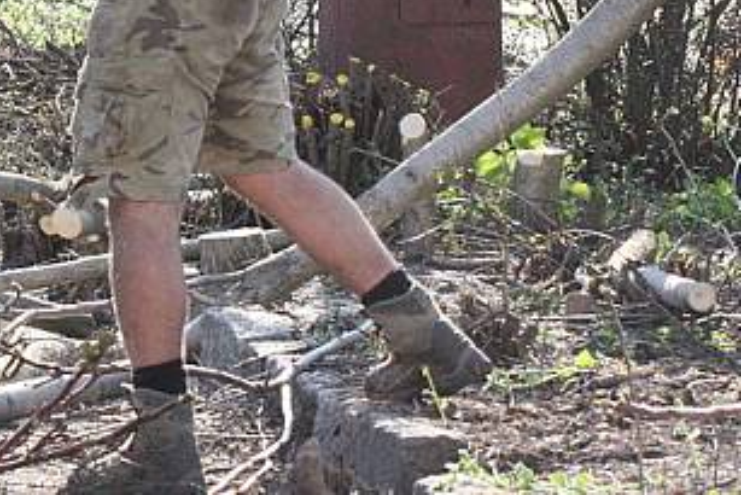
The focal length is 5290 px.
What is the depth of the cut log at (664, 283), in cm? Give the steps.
Endpoints: (624, 239), (707, 315)
Real size ≈ 21.2 cm
Size in pixels = √((707 - 624)² + (315 - 239)²) = 113 px
Depth = focal length · real size / size in pixels = 5290 · 21.2 / 113 = 992.5 cm
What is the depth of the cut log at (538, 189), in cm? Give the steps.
Endpoints: (542, 147), (534, 230)
Real size ≈ 17.1 cm
Size in pixels = √((542 - 534)² + (230 - 147)²) = 83 px
Depth = focal length · real size / size in pixels = 5290 · 17.1 / 83 = 1089.9 cm
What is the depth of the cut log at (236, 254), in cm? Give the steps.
Endpoints: (197, 256), (287, 243)
Real size ≈ 19.0 cm
Size in pixels = √((287 - 197)² + (256 - 243)²) = 91 px
Depth = focal length · real size / size in pixels = 5290 · 19.0 / 91 = 1104.5 cm
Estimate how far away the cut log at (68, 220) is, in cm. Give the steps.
Endpoints: (38, 222), (106, 222)
Real size ≈ 12.6 cm
Size in pixels = 106 - 38 = 68 px
Depth = focal length · real size / size in pixels = 5290 · 12.6 / 68 = 980.2 cm
